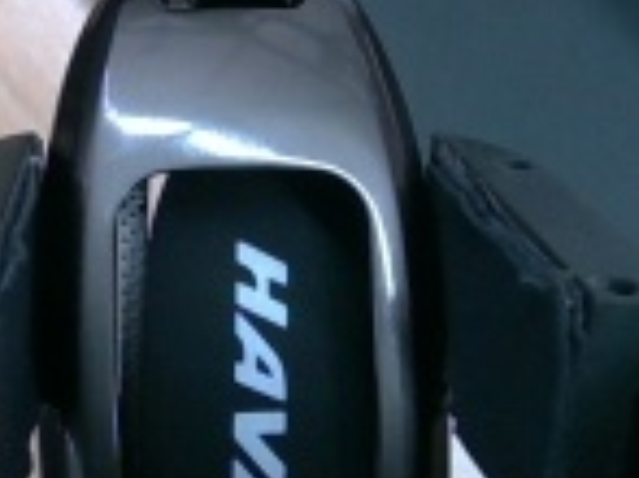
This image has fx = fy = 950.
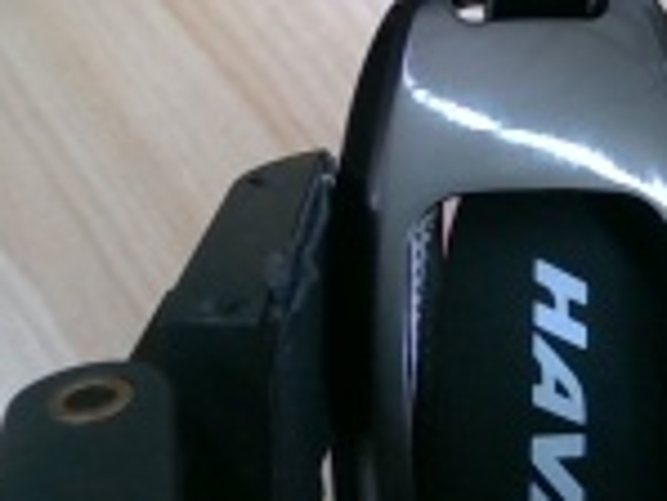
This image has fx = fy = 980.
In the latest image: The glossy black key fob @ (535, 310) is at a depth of 3.4 inches.
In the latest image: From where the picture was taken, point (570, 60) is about 3.6 inches away.
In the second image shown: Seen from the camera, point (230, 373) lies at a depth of 2.8 inches.
